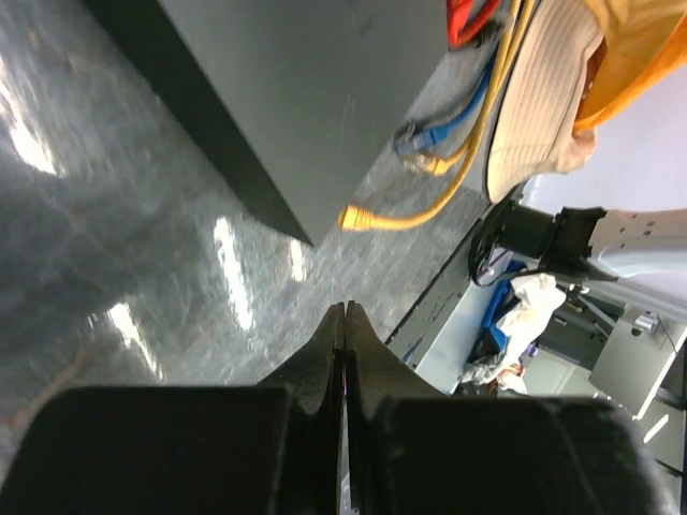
**If you stretched a string from point [17, 369] straight to point [282, 52], how long would it be? Measure in centimetres. Use a full sentence.**
The distance of point [17, 369] from point [282, 52] is about 9.5 centimetres.

**Looking at this photo, what's the depth of point [410, 234]? Measure in centimetres. Use a full sentence.**
The distance from the camera to point [410, 234] comes out to 29.7 centimetres.

**What is the distance between the camera and point [17, 369]? Measure in centimetres. Use a full sentence.**
The distance between the lens and point [17, 369] is 9.6 centimetres.

**how far away is point [656, 480] from point [494, 171]
Measure in centimetres. Use a full sentence.**
The Euclidean distance from point [494, 171] to point [656, 480] measures 43.0 centimetres.

**Between point [46, 336] and point [457, 352], which is nearer the lens? Use a full sentence.**
Looking at point [457, 352] and point [46, 336], what sits nearer the lens is point [46, 336].

**For this photo, is point [494, 171] or point [656, 480] closer to the camera? Use a full sentence.**
For point [494, 171] versus point [656, 480], closer to the camera is point [656, 480].

**depth from camera for point [282, 52]
Measure in centimetres. Use a full sentence.**
The camera sees point [282, 52] at a depth of 9.4 centimetres.

